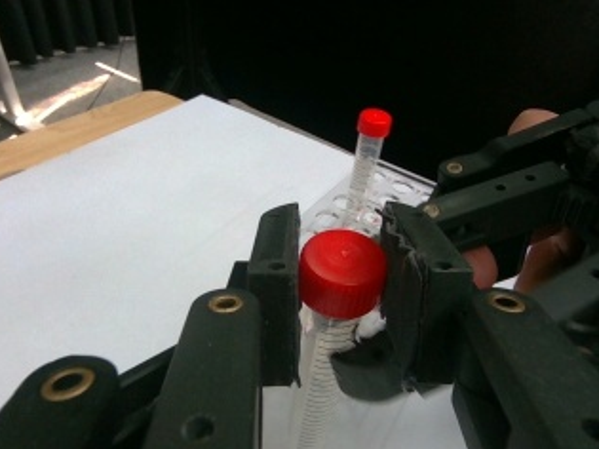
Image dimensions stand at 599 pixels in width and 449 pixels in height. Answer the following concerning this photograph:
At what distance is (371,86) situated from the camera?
103.0 centimetres

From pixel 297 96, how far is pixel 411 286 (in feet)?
3.900

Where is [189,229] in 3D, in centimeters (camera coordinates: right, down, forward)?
(-9.4, 0.4, 35.4)

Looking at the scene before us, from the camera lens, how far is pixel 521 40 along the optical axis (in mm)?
806

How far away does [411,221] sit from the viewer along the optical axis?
0.095 m

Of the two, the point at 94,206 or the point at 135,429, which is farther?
the point at 94,206

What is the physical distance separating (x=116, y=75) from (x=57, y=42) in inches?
13.94

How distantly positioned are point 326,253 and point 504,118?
932 mm

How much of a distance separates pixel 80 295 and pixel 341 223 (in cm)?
18.9

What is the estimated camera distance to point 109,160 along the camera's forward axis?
0.416 metres

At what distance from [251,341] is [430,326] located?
0.122 ft

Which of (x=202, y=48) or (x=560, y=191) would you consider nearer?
(x=560, y=191)

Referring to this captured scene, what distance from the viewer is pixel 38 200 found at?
1.179 feet

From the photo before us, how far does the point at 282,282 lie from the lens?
7.5 cm

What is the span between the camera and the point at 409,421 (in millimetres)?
248

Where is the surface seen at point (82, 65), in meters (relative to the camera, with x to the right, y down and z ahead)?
(-1.075, -0.788, 2.044)

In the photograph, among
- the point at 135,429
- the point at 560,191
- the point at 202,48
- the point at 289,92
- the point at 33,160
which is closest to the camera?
the point at 135,429

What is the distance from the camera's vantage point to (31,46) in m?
1.929

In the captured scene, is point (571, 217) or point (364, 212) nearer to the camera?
point (571, 217)

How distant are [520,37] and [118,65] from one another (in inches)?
75.66

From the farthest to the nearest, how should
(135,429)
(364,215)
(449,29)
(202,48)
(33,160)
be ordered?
(202,48) → (449,29) → (33,160) → (364,215) → (135,429)

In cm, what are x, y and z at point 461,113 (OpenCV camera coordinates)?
(36.8, -25.4, 93.7)

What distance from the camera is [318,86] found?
1134 mm
